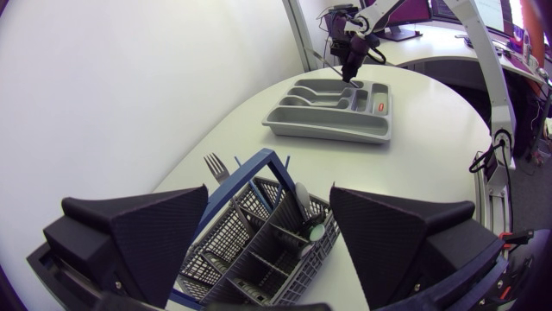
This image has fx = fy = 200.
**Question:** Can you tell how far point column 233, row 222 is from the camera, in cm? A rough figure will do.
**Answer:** Approximately 30 centimetres.

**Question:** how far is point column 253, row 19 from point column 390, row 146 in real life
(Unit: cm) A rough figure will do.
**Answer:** Approximately 87 centimetres.

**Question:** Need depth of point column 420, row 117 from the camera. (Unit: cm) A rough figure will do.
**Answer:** Approximately 44 centimetres.

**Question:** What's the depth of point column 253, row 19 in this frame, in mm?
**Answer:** Approximately 870 millimetres.

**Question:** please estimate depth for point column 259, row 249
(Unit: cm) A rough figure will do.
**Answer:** Approximately 25 centimetres.

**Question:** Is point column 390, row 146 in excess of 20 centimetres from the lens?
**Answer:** Yes.

